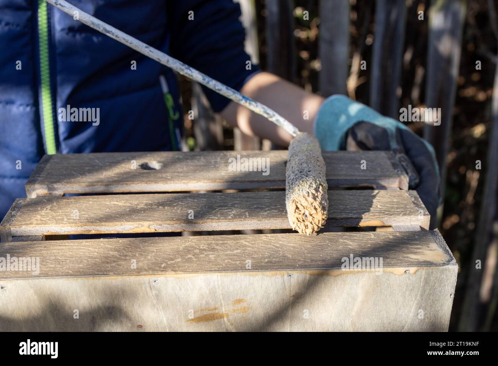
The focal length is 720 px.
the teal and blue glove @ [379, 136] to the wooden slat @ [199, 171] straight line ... 16.9 cm
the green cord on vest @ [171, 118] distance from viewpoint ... 71.7 cm
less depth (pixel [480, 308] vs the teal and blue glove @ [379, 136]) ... The teal and blue glove @ [379, 136]
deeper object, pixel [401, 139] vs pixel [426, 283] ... Pixel [401, 139]
